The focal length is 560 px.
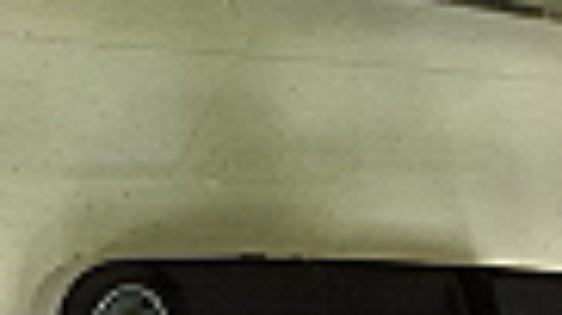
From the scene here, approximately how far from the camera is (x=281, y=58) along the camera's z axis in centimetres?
91.3

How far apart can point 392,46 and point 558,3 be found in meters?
0.327

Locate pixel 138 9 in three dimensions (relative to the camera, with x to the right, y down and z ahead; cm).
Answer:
(-21.0, -22.1, 85.0)

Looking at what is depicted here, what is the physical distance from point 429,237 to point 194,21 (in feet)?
1.671

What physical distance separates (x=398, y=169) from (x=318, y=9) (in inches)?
12.17

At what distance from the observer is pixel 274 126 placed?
87.1 cm

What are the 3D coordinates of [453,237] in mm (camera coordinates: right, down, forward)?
(290, 135, 926)

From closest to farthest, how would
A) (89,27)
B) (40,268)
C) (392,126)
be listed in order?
(40,268) → (89,27) → (392,126)

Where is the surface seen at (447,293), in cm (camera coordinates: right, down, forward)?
(18.3, 14.9, 60.3)

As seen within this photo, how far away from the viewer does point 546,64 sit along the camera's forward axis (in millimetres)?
1142

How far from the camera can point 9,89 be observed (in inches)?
29.50

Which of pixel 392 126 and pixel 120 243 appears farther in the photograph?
pixel 392 126

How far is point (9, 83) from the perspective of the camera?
0.751 m

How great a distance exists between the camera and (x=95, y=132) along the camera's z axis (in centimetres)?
77.0

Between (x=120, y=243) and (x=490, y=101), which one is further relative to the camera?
(x=490, y=101)

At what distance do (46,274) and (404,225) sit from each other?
53.0 centimetres

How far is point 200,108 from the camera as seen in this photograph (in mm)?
836

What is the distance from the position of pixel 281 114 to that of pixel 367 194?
0.188 meters

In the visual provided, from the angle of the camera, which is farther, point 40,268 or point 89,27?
point 89,27

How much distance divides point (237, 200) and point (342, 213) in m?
0.169

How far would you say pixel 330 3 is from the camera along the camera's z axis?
987 mm

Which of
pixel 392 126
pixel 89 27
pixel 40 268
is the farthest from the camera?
pixel 392 126

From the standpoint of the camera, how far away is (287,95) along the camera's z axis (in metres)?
0.895
